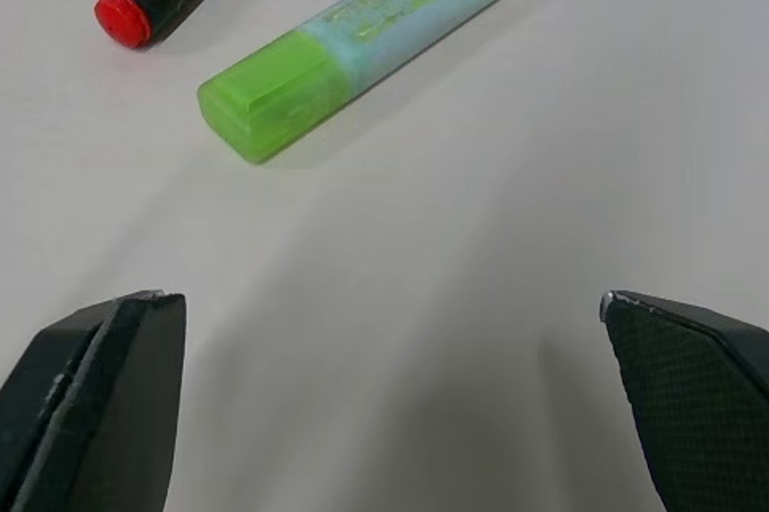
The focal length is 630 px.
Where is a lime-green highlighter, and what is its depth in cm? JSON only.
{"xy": [267, 101], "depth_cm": 15.3}
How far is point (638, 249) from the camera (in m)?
0.15
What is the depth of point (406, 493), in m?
0.12
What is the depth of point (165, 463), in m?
0.09
